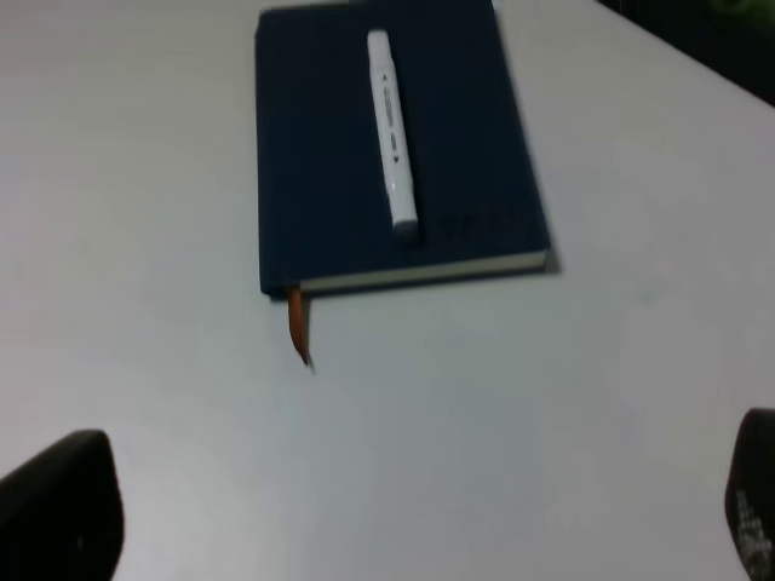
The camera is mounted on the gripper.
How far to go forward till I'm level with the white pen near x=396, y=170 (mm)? 293 mm
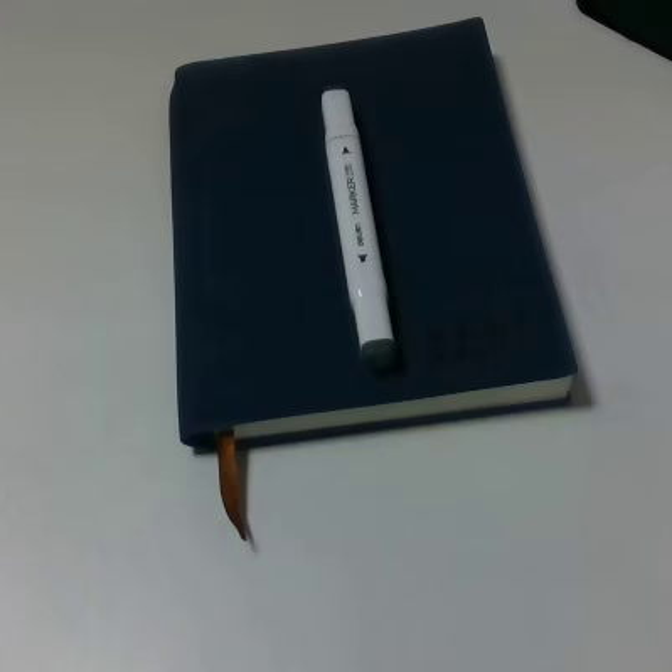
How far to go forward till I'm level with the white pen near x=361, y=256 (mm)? 301 mm
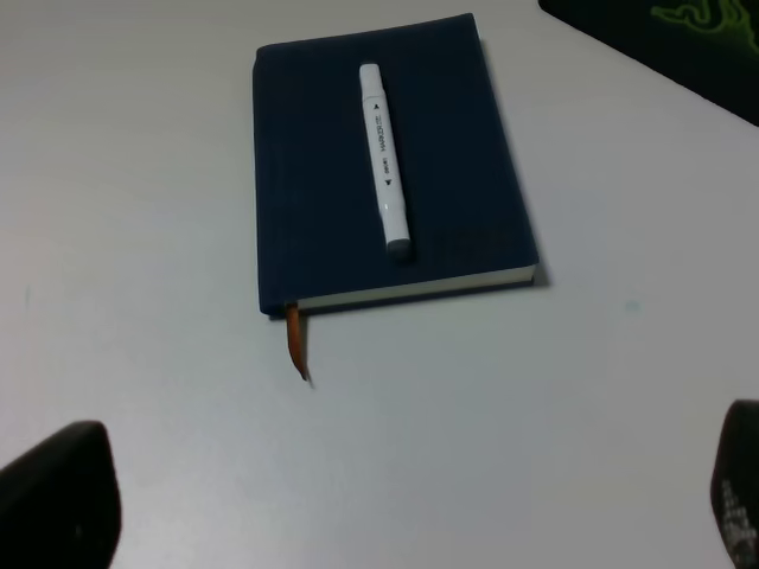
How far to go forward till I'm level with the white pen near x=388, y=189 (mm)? 296 mm
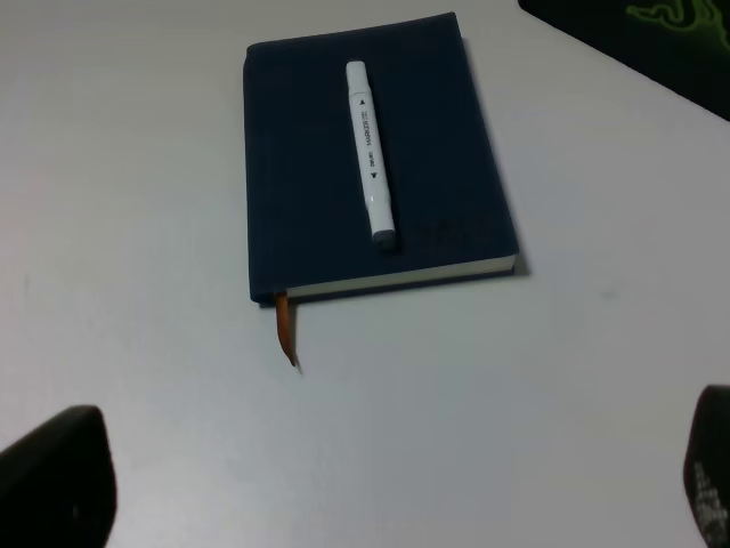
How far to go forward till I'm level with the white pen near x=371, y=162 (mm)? 310 mm
